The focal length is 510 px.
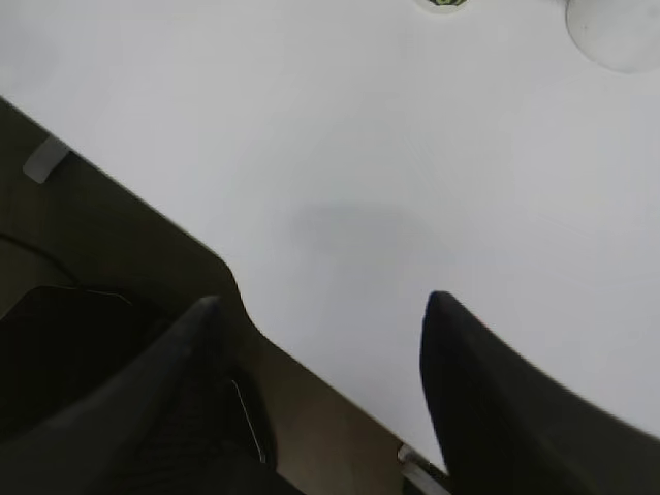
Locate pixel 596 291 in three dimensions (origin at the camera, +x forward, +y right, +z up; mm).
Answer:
(332, 173, -29)

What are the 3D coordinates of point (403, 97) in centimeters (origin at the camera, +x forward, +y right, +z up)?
(36.6, 5.3, 10.9)

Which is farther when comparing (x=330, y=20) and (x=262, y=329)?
(x=330, y=20)

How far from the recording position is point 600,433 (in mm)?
69

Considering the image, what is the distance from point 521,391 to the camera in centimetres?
8.0

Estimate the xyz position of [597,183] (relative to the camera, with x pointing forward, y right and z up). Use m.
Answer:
(0.353, 0.186, 0.045)

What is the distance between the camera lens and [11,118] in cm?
121.9

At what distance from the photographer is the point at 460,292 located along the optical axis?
0.329 meters

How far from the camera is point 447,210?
0.344m

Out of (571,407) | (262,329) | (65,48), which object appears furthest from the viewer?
(65,48)

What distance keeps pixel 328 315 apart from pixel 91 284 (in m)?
0.956

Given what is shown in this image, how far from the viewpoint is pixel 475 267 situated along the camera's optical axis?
13.13 inches

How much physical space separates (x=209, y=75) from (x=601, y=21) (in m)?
0.283

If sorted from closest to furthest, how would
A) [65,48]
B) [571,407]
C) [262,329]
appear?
[571,407] < [262,329] < [65,48]

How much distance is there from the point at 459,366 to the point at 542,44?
14.25 inches

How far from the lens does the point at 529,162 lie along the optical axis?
1.165ft

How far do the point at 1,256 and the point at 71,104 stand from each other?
0.964 m

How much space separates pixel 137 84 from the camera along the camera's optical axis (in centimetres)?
36.3

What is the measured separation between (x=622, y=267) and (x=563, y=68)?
154 mm

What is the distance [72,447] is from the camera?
6.7 centimetres

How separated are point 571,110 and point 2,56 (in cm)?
41.5

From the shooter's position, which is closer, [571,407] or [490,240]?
[571,407]
